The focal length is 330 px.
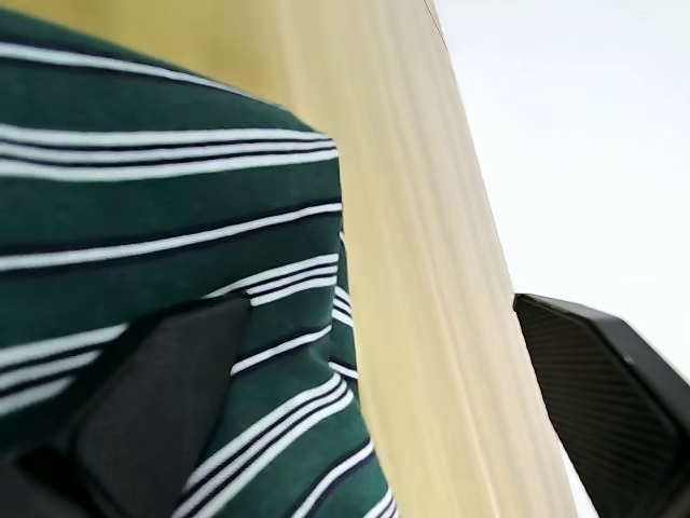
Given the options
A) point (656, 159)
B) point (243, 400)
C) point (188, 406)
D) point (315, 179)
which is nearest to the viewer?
point (188, 406)

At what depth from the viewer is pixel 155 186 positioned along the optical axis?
0.086 m

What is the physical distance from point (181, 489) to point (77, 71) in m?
0.094

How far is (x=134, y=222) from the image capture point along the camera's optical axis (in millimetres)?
79

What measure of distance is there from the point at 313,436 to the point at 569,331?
0.284 feet

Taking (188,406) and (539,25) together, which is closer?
(188,406)

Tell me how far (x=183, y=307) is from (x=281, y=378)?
0.150ft

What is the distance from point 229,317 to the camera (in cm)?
7.5

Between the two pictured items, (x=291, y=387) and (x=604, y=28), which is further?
(x=604, y=28)

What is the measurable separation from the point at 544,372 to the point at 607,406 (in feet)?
0.062

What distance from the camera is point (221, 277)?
97 millimetres

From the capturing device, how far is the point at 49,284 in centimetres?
6.3

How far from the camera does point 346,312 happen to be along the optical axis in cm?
15.3

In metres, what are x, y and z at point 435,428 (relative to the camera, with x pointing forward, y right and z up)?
(0.217, 0.054, -0.100)

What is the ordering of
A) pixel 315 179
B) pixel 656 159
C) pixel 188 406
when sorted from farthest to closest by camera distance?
1. pixel 656 159
2. pixel 315 179
3. pixel 188 406

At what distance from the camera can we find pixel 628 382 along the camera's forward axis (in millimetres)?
57

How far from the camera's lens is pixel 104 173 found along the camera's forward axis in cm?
7.6

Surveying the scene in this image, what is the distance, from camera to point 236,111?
4.61 inches

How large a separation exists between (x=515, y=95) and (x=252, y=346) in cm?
62.6

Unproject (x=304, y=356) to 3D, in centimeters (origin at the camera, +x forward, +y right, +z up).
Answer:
(11.5, -1.7, -2.8)

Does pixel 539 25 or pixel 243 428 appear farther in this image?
pixel 539 25

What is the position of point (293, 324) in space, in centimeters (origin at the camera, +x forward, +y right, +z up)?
(11.7, -2.2, -1.7)

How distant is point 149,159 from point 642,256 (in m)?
0.609
